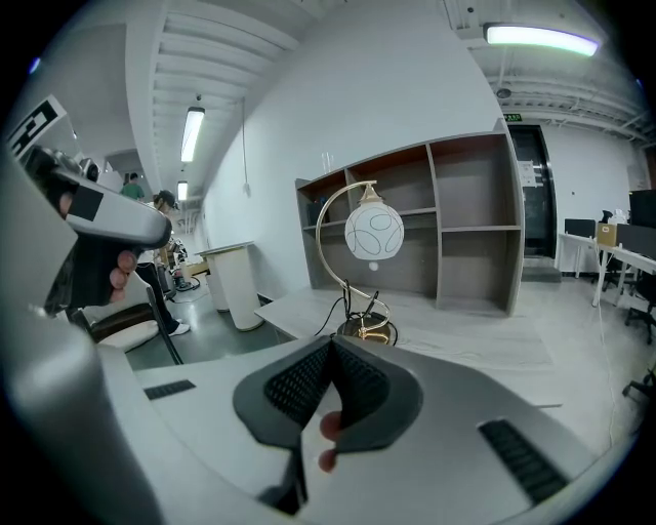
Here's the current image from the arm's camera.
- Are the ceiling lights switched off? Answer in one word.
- No
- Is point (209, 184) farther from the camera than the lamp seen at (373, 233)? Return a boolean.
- True
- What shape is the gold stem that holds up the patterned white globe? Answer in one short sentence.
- It is curved like an arc.
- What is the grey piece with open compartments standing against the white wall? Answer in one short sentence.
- It is a shelving unit.
